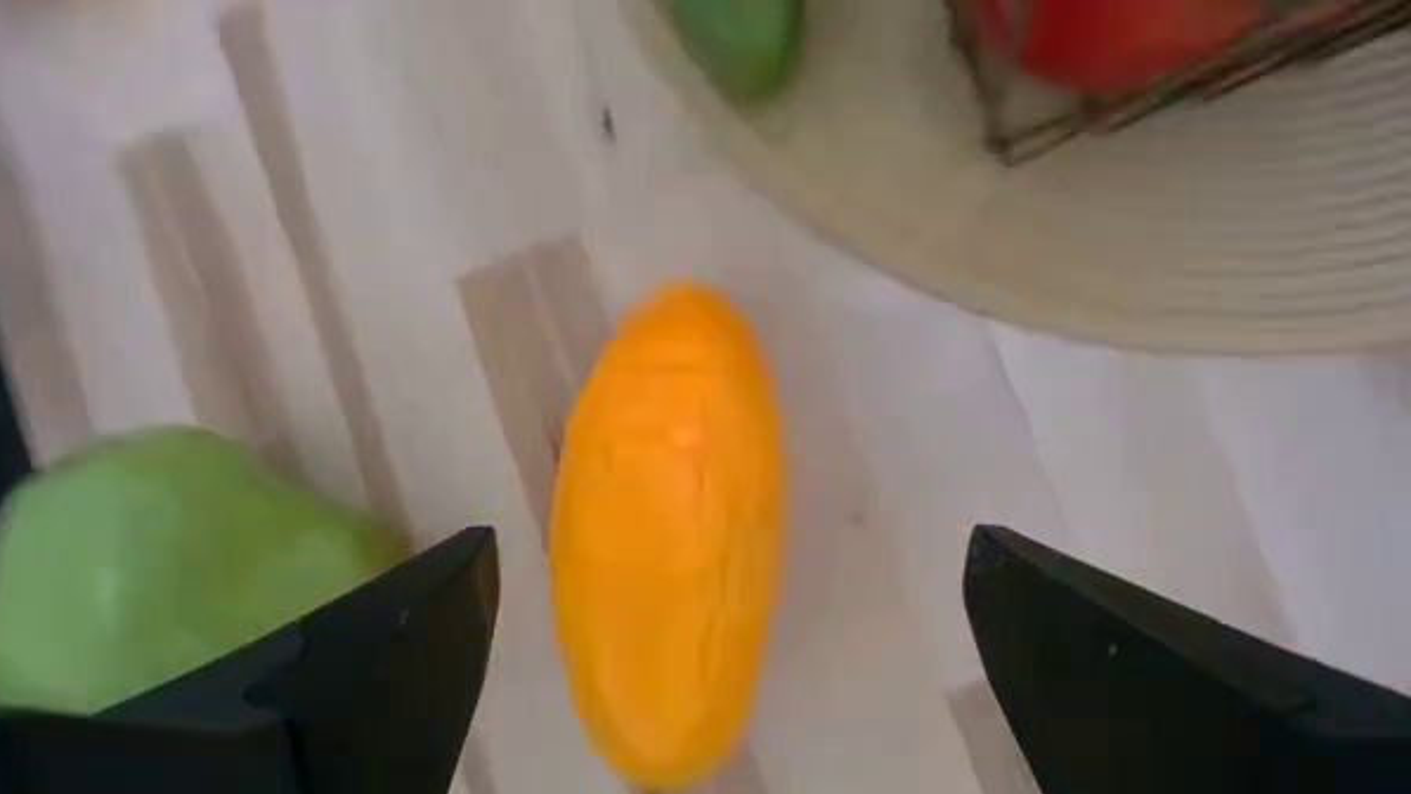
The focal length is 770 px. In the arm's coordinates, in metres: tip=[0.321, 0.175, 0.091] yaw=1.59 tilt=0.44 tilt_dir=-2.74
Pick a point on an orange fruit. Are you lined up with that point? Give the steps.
Orange fruit: at (667, 525)
Going straight down, the gripper lands at: (758, 531)
Error right in the image ≈ -0.019 m
Error up in the image ≈ 0.001 m
Image right, in the arm's axes = (cos(yaw), sin(yaw)) = (cos(1.59), sin(1.59)) = (-0.019, 1.000)
Image up, in the arm's axes = (-sin(yaw), cos(yaw)) = (-1.000, -0.019)
Move = error right × image right + error up × image up = -0.019 × (-0.019, 1.000) + 0.001 × (-1.000, -0.019) = (-0.001, -0.019) m
Goal = tip + move = (0.321, 0.175) + (-0.001, -0.019) = (0.320, 0.156) m
Length of the move = √((-0.001)² + (-0.019)²) = 0.019 m
Lined up (within 0.02 m)? 0.019 < 0.02, so yes
